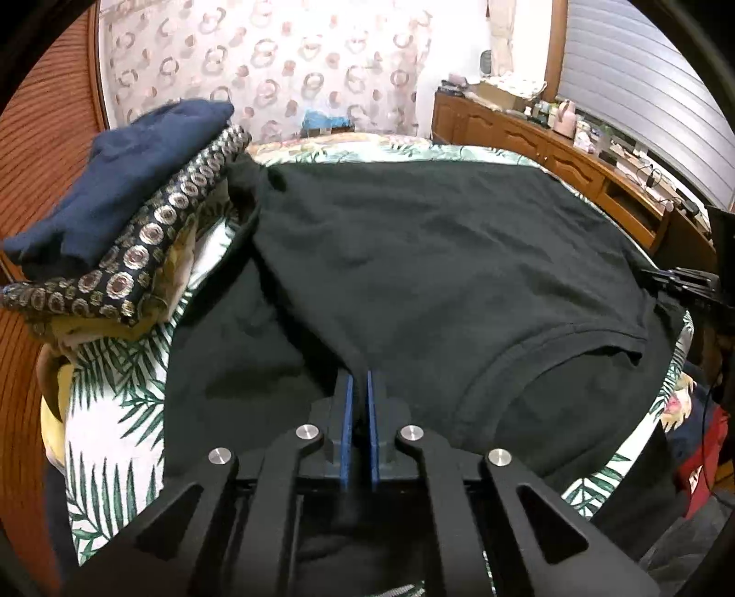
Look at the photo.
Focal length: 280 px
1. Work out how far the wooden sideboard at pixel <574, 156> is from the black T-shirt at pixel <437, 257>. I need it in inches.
56.6 in.
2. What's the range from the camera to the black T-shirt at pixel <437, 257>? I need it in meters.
0.186 m.
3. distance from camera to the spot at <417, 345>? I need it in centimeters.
14.1 cm.
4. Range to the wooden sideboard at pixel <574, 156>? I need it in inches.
36.8 in.
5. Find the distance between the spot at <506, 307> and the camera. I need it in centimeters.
15.4 cm.
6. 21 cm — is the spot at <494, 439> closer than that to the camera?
Yes.
